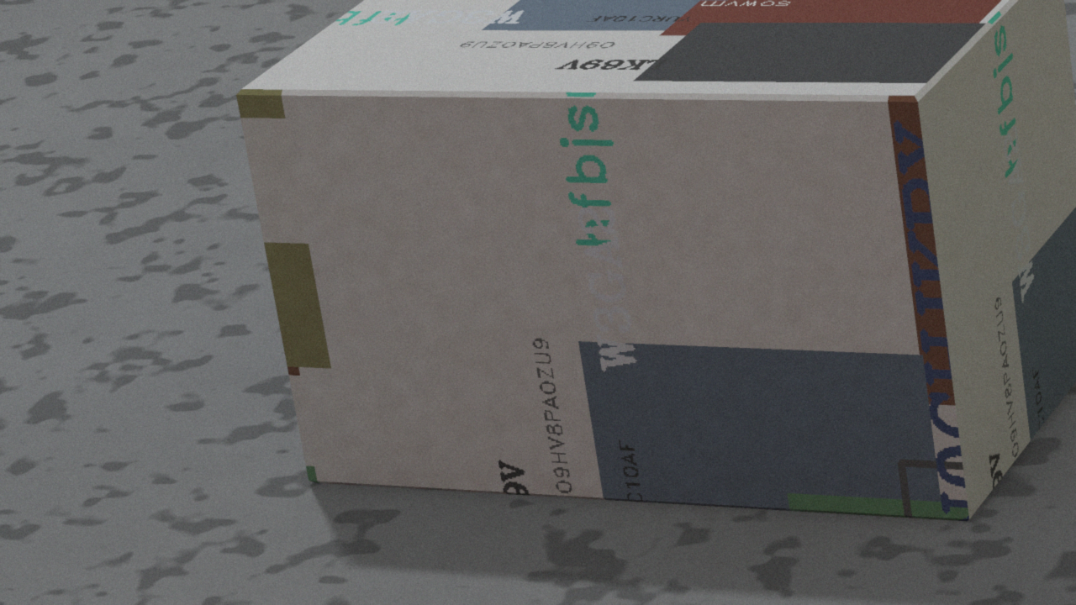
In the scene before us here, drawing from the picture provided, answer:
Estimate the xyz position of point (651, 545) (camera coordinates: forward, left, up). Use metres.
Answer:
(0.693, -0.019, -0.041)

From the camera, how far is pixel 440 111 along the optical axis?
0.694 m

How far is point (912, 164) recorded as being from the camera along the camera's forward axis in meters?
0.659

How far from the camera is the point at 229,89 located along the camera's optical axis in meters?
0.961

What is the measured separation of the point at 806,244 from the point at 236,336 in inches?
6.84

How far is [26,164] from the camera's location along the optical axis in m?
0.932

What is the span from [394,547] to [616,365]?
0.050 m

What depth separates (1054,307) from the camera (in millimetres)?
716

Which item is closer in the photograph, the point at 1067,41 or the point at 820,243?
the point at 820,243

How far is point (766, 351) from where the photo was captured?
0.685m

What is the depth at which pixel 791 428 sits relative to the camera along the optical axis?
0.689 m

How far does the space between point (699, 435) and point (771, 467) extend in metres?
0.014

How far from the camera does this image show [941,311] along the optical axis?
66.8cm

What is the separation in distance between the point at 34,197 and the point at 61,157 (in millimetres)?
26

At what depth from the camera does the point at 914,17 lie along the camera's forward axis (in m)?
0.692

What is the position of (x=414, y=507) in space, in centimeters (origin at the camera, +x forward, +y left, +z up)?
(72.2, 2.2, -3.6)

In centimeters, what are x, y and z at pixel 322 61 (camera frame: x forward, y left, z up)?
(71.9, 3.8, 4.2)

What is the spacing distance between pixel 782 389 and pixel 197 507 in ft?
0.380

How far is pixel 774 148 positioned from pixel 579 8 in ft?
0.227
